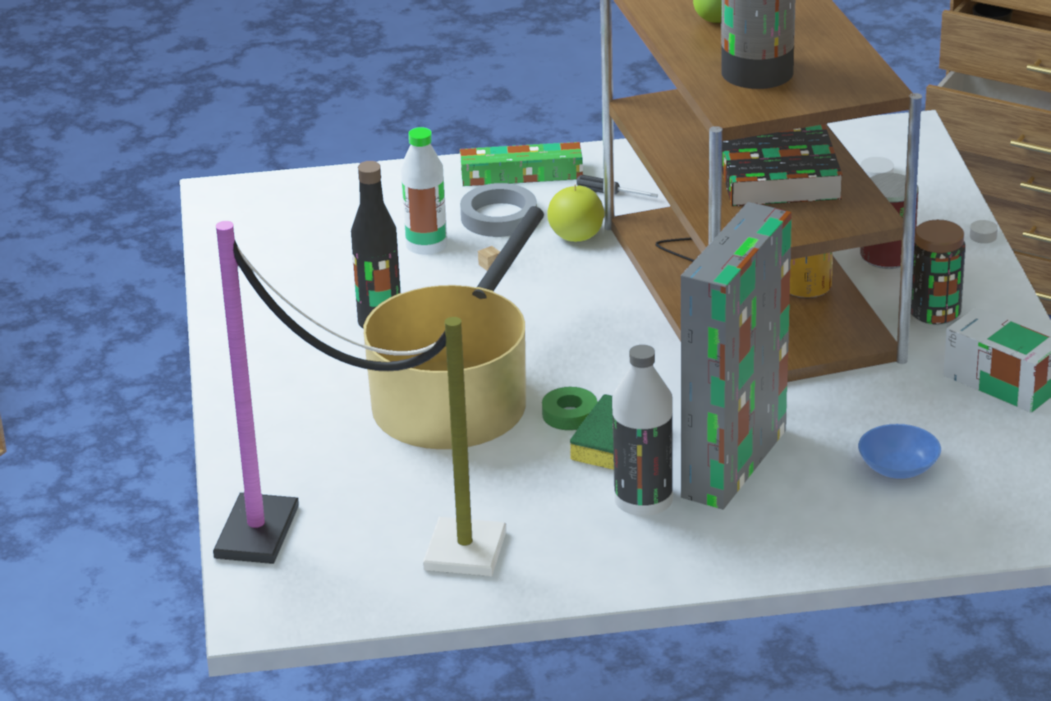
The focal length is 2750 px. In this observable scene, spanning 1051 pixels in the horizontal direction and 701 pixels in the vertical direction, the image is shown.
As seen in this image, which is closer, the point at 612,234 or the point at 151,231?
the point at 612,234

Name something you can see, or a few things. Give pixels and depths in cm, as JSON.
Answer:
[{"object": "bottle", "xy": [424, 196], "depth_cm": 369.7}]

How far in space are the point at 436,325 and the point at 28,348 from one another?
1904mm

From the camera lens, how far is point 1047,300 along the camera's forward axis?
516.3cm

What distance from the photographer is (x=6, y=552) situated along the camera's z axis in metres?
4.67

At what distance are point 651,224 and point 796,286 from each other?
10.68 inches

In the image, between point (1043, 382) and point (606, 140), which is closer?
point (1043, 382)

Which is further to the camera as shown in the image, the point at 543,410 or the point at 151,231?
the point at 151,231

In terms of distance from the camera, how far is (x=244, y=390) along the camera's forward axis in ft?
10.20

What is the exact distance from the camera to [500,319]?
3.45 m

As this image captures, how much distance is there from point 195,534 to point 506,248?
1.38m

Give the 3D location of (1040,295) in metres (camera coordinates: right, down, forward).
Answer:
(0.959, -0.103, 5.123)

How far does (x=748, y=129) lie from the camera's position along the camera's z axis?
3.24 metres

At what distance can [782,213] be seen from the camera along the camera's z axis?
320.0 cm

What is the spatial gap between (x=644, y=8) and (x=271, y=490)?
2.570 ft

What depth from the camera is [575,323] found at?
3591 mm

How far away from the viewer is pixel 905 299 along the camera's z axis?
3.43 m

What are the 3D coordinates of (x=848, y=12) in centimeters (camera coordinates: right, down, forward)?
(73.7, -77.1, 628.0)
